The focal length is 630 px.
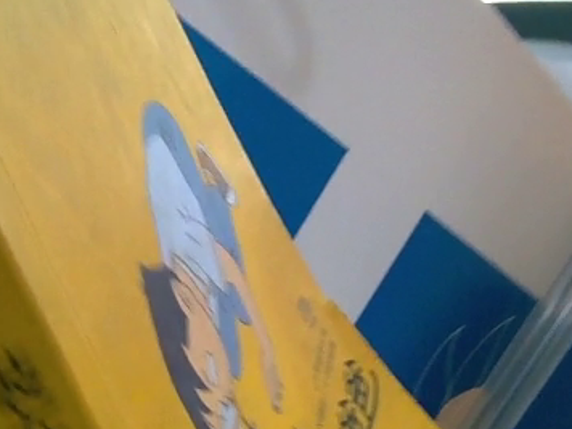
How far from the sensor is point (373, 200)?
609 mm

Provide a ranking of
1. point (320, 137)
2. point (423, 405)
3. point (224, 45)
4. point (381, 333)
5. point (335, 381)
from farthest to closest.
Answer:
1. point (423, 405)
2. point (381, 333)
3. point (320, 137)
4. point (224, 45)
5. point (335, 381)

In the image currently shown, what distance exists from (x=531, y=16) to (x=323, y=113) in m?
2.546

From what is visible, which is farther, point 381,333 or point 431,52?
point 381,333

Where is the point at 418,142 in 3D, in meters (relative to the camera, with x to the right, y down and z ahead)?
(0.122, -0.067, 0.615)

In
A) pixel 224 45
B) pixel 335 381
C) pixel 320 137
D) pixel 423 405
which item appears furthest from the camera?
pixel 423 405

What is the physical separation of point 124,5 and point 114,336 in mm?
90

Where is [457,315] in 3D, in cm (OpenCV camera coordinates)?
(18.9, 11.4, 72.5)

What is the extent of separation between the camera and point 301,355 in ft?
0.568

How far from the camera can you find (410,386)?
72.2 centimetres

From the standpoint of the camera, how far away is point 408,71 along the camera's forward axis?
22.99 inches

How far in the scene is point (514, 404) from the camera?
780 millimetres

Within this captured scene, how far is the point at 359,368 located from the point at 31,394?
151mm

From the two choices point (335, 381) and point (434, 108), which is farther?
point (434, 108)

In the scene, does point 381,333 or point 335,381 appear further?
point 381,333

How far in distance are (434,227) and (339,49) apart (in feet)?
0.726

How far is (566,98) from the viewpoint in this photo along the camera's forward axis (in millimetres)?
707

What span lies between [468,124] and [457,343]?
254mm

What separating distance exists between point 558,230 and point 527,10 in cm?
230.0

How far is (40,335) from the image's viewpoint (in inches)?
2.32

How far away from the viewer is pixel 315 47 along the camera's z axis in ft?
1.724

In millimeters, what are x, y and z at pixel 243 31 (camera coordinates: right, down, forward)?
(-33, -138, 488)

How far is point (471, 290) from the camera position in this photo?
725mm
